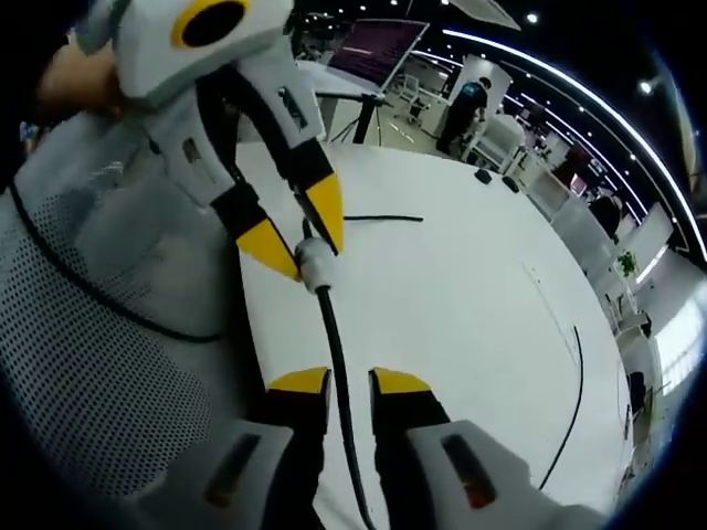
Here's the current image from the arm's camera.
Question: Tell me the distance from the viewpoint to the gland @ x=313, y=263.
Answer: 119 millimeters

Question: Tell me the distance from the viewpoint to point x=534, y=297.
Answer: 400 millimeters

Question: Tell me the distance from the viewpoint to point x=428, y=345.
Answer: 269 millimeters

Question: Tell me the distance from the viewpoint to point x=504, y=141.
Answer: 1911 millimeters

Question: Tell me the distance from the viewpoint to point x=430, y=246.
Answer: 385 millimeters

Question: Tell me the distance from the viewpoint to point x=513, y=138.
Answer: 1780 millimeters

